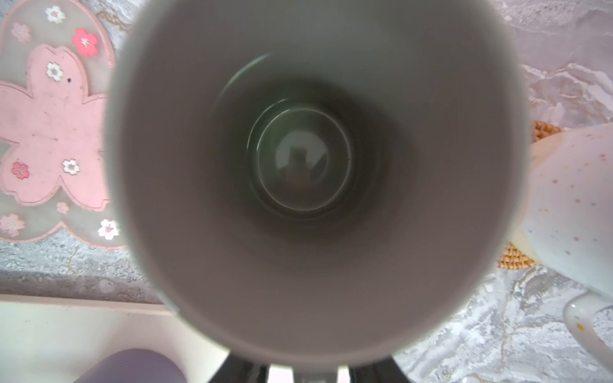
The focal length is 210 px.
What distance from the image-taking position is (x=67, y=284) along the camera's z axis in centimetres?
15.6

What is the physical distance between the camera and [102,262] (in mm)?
155

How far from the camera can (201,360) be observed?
166mm

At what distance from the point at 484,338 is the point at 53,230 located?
13.35 inches

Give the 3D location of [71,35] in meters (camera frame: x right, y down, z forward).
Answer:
(-0.150, -0.089, 0.136)

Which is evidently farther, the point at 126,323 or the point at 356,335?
the point at 126,323

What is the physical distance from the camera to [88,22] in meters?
0.14

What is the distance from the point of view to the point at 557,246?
0.12 meters

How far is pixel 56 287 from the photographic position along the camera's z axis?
0.15m

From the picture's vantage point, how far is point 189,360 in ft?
0.54

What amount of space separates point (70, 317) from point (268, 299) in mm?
199

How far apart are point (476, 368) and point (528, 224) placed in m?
0.14

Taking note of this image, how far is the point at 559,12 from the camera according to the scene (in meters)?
0.16

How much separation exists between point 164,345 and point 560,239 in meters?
0.26

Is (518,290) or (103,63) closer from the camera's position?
(103,63)

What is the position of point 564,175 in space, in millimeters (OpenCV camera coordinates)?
(137, -6, 115)
